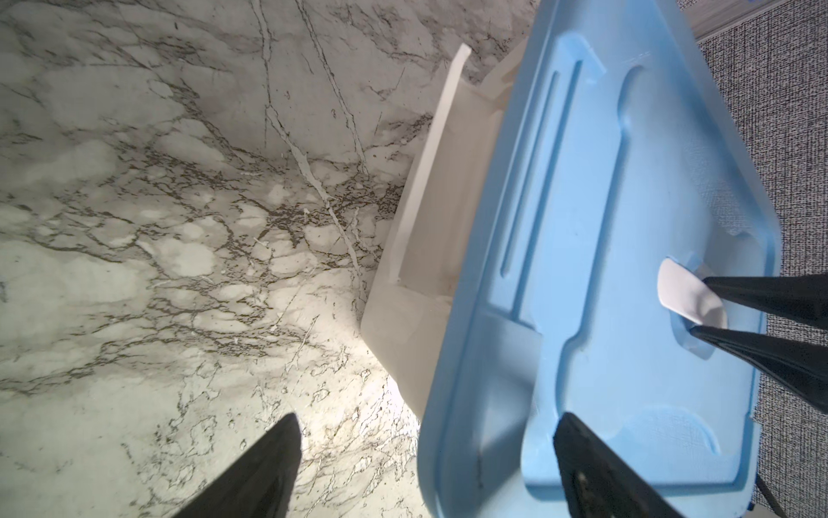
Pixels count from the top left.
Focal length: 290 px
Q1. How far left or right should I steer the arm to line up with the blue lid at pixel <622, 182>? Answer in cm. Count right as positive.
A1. 8.7

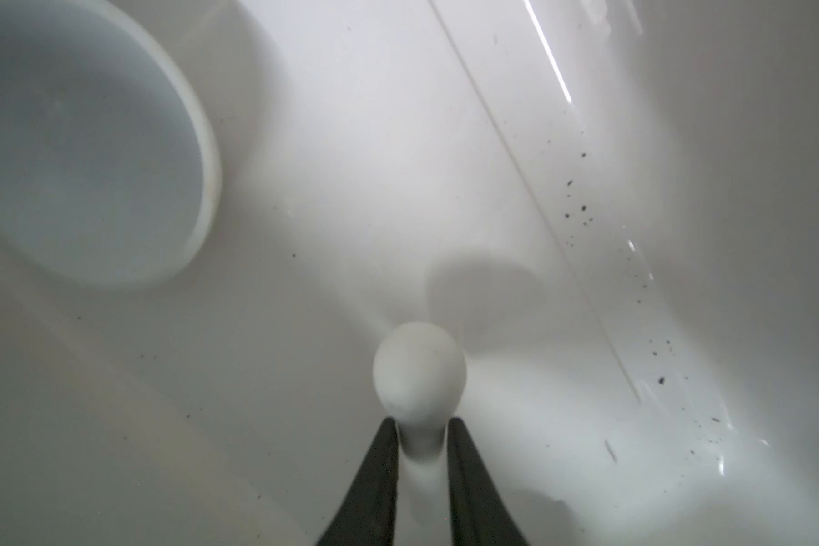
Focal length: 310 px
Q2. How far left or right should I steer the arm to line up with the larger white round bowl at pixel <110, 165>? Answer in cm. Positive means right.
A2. -9.8

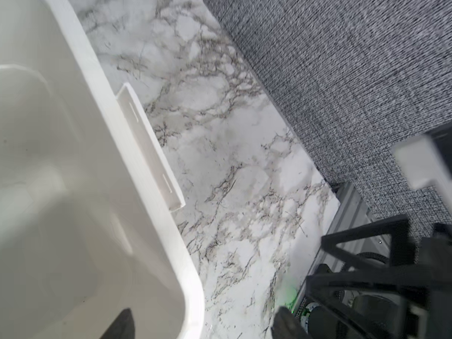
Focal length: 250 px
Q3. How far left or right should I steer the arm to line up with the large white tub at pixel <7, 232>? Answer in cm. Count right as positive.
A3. -19.0

